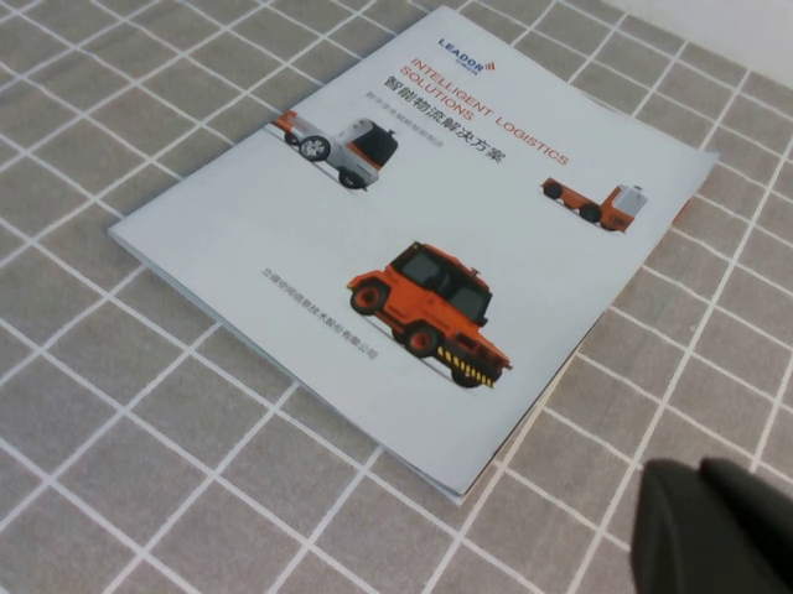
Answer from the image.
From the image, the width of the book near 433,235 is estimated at 21.6 cm.
